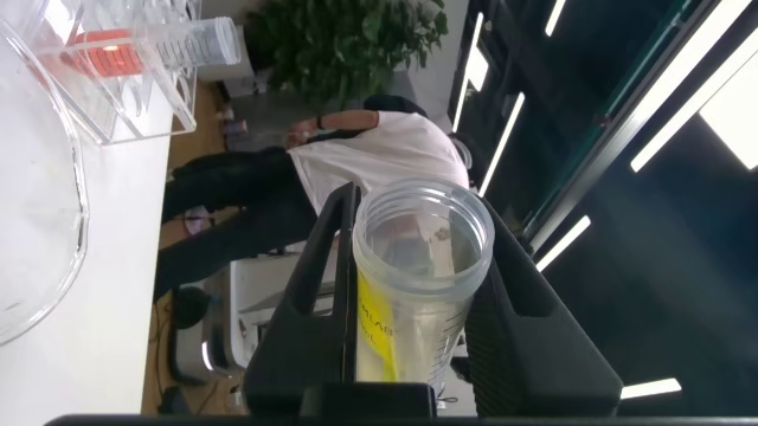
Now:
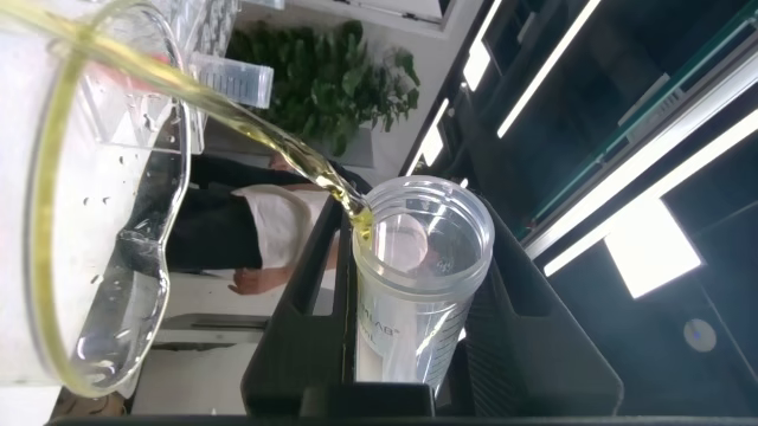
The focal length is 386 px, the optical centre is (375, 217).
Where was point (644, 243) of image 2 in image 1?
[753, 103]
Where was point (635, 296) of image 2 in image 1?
[750, 166]
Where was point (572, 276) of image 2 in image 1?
[665, 164]
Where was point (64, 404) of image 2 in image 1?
[207, 385]
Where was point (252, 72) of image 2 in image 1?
[209, 27]
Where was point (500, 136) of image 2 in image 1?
[549, 34]
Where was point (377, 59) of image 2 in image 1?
out of view
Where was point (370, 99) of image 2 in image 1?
[396, 39]
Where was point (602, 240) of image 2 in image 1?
[696, 115]
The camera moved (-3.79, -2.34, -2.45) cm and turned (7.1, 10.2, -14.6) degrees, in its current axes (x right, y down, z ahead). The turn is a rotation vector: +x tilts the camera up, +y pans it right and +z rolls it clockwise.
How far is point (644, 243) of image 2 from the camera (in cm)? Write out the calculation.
Same point in image 1: (753, 103)
Lens distortion: small
Without the rotation = (753, 103) rotated by (-7.1, -10.2, 14.6) degrees = (642, 240)
Disparity in y = 240 - 243 = -3 px, too small to triangulate
Depth ~ 293.2 cm
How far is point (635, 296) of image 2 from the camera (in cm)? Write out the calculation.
Same point in image 1: (750, 166)
Lens distortion: small
Without the rotation = (750, 166) rotated by (-7.1, -10.2, 14.6) degrees = (632, 293)
Disparity in x = 632 - 635 = -3 px, too small to triangulate
Depth ~ 296.0 cm
